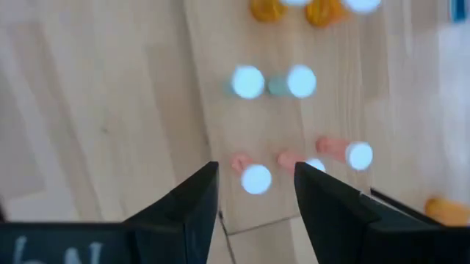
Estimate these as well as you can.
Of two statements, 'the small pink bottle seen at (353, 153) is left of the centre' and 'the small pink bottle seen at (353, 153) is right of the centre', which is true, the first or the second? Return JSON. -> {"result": "the second"}
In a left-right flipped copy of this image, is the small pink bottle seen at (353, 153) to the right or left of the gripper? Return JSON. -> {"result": "left"}
